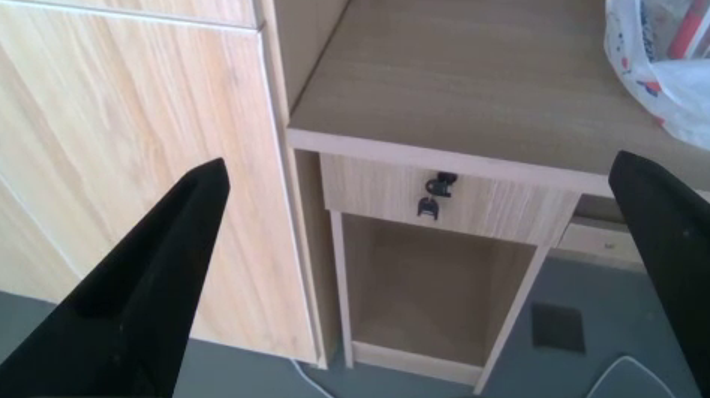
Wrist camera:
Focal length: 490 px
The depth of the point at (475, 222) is 24.3 in.
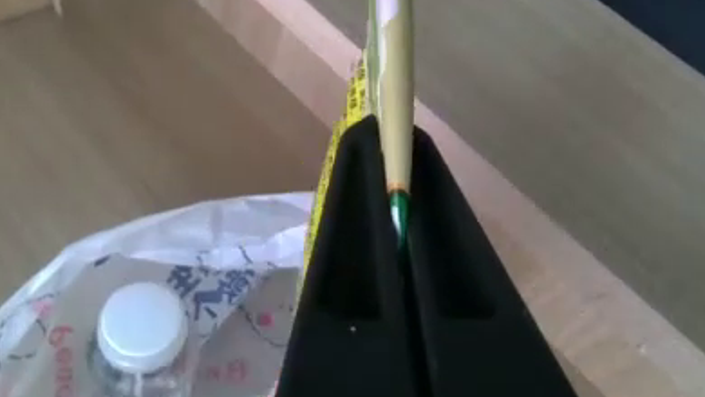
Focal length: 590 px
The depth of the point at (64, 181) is 19.2 in.
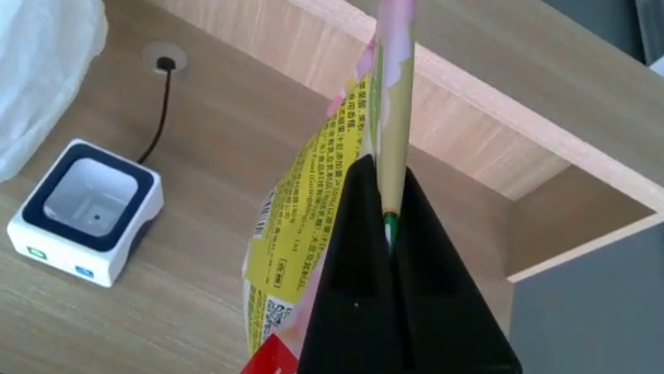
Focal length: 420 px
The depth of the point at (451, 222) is 23.4 in.
